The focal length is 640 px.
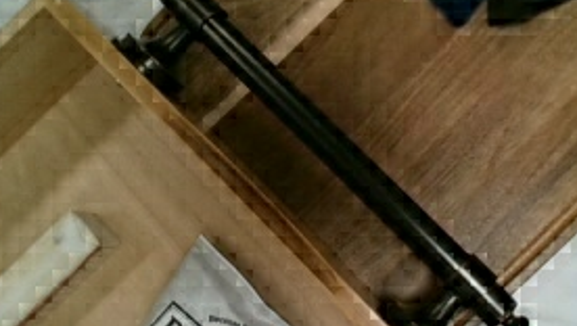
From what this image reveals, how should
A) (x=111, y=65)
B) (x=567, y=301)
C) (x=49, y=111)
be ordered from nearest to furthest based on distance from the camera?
(x=111, y=65), (x=567, y=301), (x=49, y=111)

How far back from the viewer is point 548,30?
42.7cm

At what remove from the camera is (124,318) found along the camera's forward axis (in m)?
0.430

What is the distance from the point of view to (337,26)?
1.485 ft

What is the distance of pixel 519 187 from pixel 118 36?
30.8 cm

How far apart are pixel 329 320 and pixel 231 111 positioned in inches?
6.21

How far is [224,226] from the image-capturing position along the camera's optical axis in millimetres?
429

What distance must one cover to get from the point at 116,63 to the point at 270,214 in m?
0.120

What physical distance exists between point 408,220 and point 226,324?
129 mm

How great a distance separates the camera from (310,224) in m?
0.436

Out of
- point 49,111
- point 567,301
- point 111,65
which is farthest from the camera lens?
point 49,111

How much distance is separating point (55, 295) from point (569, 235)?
1.109ft

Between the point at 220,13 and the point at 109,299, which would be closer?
the point at 220,13

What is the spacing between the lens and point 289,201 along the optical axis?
0.440 metres

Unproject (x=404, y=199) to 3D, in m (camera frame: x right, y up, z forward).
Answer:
(0.066, -0.021, 0.360)

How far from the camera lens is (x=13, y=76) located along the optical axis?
16.25 inches

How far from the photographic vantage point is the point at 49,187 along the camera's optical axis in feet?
1.488

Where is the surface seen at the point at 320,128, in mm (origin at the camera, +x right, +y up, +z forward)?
(19, 20, 373)

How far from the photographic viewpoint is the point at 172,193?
439 millimetres

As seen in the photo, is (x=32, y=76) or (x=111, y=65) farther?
(x=32, y=76)

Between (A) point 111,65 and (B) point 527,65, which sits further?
(B) point 527,65

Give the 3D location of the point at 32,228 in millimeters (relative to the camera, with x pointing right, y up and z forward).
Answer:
(-170, -44, 451)

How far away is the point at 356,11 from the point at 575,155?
7.06 inches
